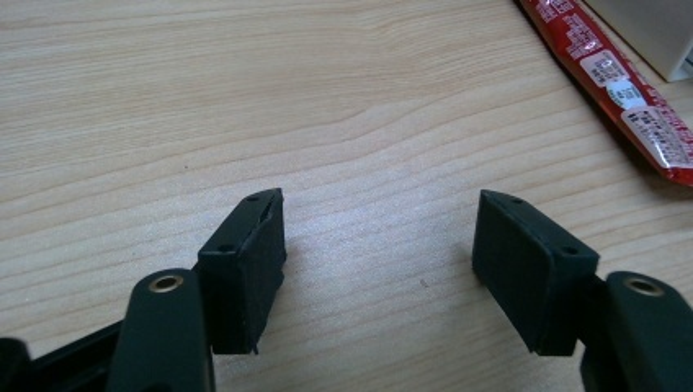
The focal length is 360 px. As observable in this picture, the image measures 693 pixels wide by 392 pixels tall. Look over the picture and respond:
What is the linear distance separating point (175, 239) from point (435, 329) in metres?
0.084

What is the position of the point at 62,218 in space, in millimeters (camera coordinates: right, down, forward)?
(-94, 7, 116)

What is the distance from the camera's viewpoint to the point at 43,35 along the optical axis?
0.526 feet

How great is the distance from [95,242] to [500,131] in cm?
14.6

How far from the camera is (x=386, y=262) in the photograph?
0.110 metres

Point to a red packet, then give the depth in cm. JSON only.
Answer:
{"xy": [621, 90], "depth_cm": 12.9}

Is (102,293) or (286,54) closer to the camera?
(102,293)

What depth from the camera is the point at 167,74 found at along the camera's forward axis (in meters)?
0.149

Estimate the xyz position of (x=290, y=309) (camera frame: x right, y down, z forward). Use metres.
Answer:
(-0.016, 0.033, 0.103)

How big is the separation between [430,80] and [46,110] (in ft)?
0.507

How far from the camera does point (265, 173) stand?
125 mm

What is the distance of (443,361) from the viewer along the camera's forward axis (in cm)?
9.6

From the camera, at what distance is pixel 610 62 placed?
0.134 metres

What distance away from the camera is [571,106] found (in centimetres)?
14.1

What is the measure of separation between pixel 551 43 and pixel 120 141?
0.180 meters

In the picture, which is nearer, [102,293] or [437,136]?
[102,293]

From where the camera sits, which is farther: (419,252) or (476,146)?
(476,146)

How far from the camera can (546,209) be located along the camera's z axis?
0.389 feet
